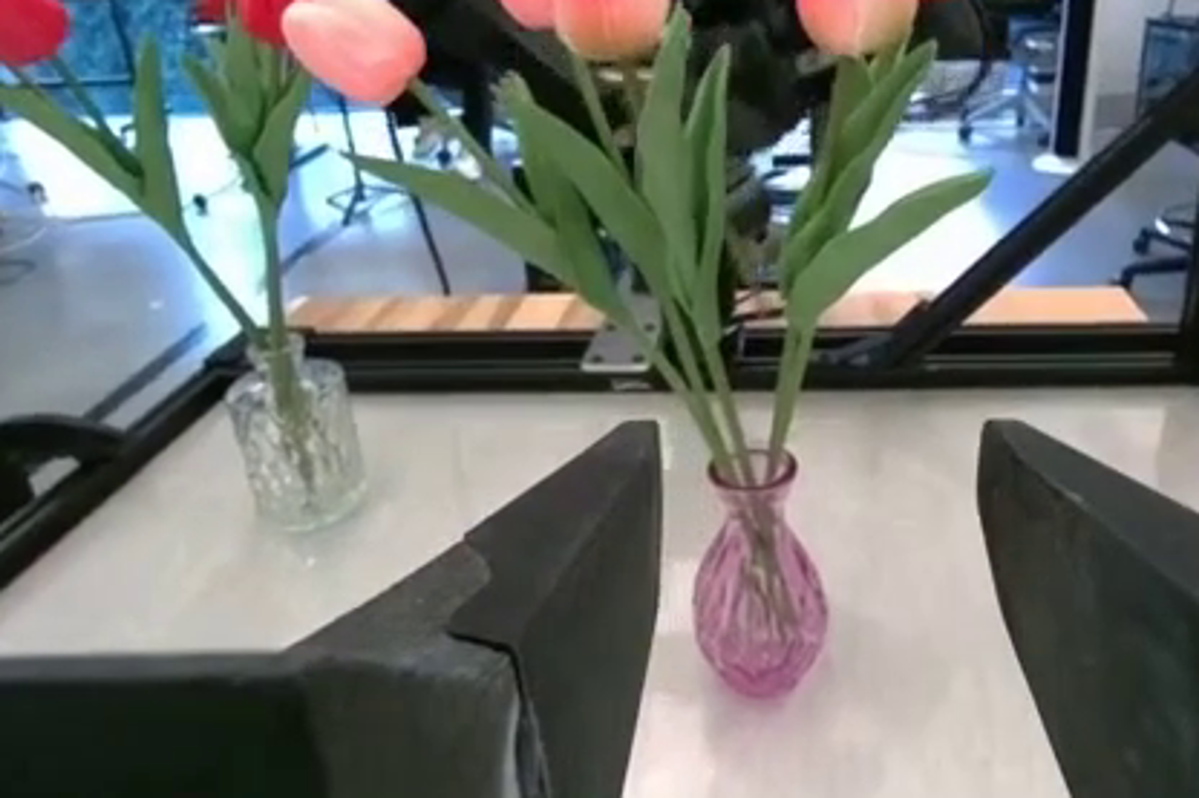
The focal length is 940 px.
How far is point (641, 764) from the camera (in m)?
0.387
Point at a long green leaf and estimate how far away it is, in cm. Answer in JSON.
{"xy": [108, 162], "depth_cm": 42.3}
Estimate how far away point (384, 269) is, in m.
3.209
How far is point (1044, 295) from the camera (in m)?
0.804
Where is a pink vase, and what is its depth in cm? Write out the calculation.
Position in the image: (762, 603)
Edges: (698, 574), (817, 574)
Size in the image = 817 - 698 = 119 px
True size: about 5.2 cm
Depth = focal length * true size / size in the image = 940 * 5.2 / 119 = 41.1 cm
